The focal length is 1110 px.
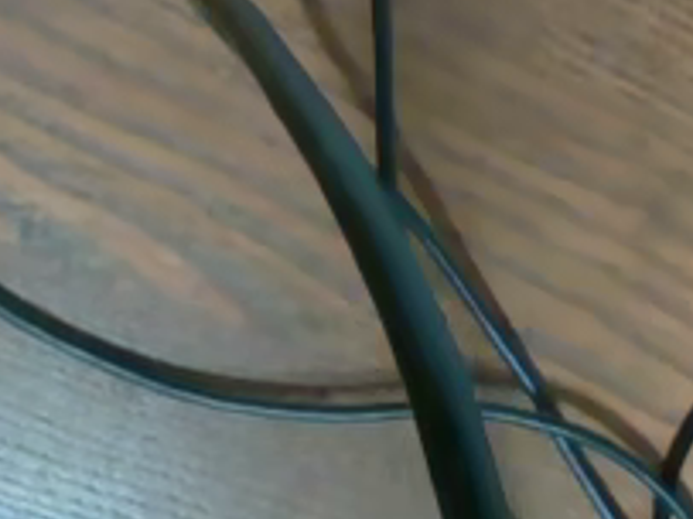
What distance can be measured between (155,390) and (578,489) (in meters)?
0.118

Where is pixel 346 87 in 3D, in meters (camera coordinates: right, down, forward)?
(0.001, -0.046, 0.301)

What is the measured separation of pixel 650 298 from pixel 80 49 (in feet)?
0.544

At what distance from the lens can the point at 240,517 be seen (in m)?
0.299

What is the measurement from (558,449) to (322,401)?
0.067 metres

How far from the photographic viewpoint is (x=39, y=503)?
0.294 metres

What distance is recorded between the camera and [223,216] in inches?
11.72

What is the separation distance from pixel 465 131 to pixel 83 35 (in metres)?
0.100

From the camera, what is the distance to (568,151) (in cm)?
30.8

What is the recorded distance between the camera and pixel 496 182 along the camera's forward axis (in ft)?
1.001

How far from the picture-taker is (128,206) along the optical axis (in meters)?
0.295

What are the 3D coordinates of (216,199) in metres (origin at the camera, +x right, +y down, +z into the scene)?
(-0.032, -0.015, 0.297)

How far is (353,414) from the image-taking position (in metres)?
0.300

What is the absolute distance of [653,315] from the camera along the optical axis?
0.310m

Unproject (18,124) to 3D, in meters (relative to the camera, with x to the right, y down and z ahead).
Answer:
(-0.079, -0.033, 0.292)

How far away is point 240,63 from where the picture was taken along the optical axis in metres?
0.297
